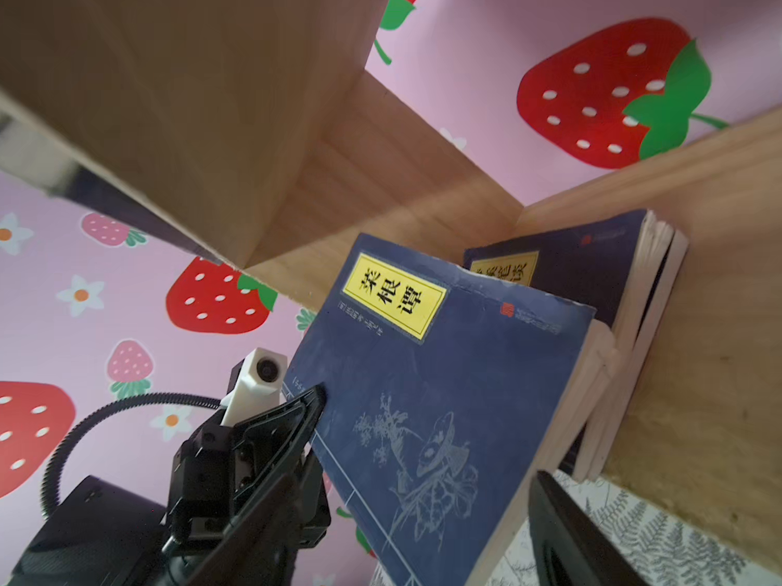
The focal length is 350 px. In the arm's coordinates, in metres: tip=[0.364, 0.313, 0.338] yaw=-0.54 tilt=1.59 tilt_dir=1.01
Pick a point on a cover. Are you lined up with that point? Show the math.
Cover: pixel (439, 352)
Where the gripper would land if it went straight down: below the picture
Gap right in the picture: about 0.000 m
Gap up in the picture: about 0.080 m
Picture right, in the arm's axes = (cos(yaw), sin(yaw)) = (cos(-0.54), sin(-0.54)) = (0.858, -0.514)
Picture up, in the arm's axes = (-sin(yaw), cos(yaw)) = (0.514, 0.858)
Move = gap right * picture right + gap up * picture up = 0.000 * (0.858, -0.514) + 0.080 * (0.514, 0.858) = (0.041, 0.069) m
Target = tip + move = (0.364, 0.313) + (0.041, 0.069) = (0.405, 0.382) m
Distance to move = sqrt(0.041^2 + 0.069^2) = 0.080 m
Lined up (within 0.02 m)? 0.080 >= 0.02, so no
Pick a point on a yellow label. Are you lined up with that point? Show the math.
Yellow label: pixel (401, 296)
Where the gripper would land if it went straight down: below the picture
Gap right in the picture: about -0.005 m
Gap up in the picture: about 0.123 m
Picture right, in the arm's axes = (cos(yaw), sin(yaw)) = (cos(-0.54), sin(-0.54)) = (0.858, -0.514)
Picture up, in the arm's axes = (-sin(yaw), cos(yaw)) = (0.514, 0.858)
Move = gap right * picture right + gap up * picture up = -0.005 * (0.858, -0.514) + 0.123 * (0.514, 0.858) = (0.059, 0.108) m
Target = tip + move = (0.364, 0.313) + (0.059, 0.108) = (0.423, 0.421) m
Distance to move = sqrt(0.059^2 + 0.108^2) = 0.123 m
Lined up (within 0.02 m)? 0.123 >= 0.02, so no
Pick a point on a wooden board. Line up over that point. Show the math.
Wooden board: pixel (769, 435)
Where the gripper would land if it went straight down: below the picture
Gap right in the picture: about 0.070 m
Gap up in the picture: about 0.027 m
Picture right, in the arm's axes = (cos(yaw), sin(yaw)) = (cos(-0.54), sin(-0.54)) = (0.858, -0.514)
Picture up, in the arm's axes = (-sin(yaw), cos(yaw)) = (0.514, 0.858)
Move = gap right * picture right + gap up * picture up = 0.070 * (0.858, -0.514) + 0.027 * (0.514, 0.858) = (0.074, -0.013) m
Target = tip + move = (0.364, 0.313) + (0.074, -0.013) = (0.438, 0.300) m
Distance to move = sqrt(0.074^2 + (-0.013)^2) = 0.075 m
Lined up before the move (within 0.02 m)? 0.075 >= 0.02, so no
